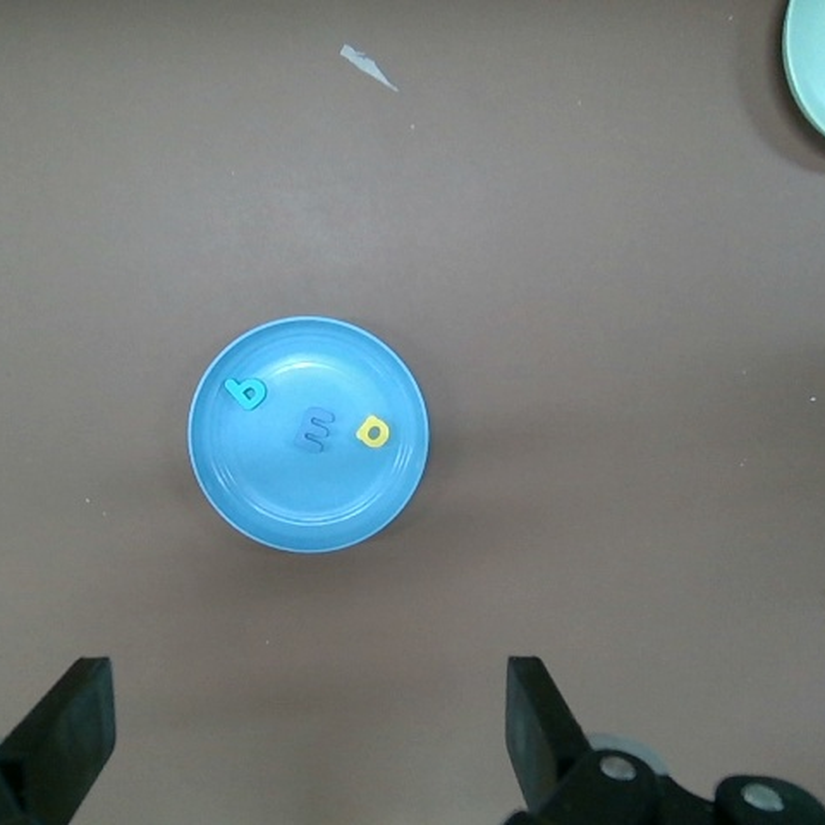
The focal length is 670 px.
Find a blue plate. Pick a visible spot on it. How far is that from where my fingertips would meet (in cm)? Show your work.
Where the fingertips would meet: at (312, 671), depth: about 16.4 cm
Blue plate: at (308, 421), depth: about 56.3 cm
Ahead = object depth - fingertip depth = 56.3 - 16.4 = 39.9 cm
Right of the fingertips: about -2.8 cm
Down from the fingertips: about -6.1 cm
Straight-line distance = sqrt(ahead^2 + right^2 + down^2) = sqrt(39.9^2 + (-2.8)^2 + (-6.1)^2) = 40.5 cm
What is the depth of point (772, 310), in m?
0.571
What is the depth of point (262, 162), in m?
0.540
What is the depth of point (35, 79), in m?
0.526
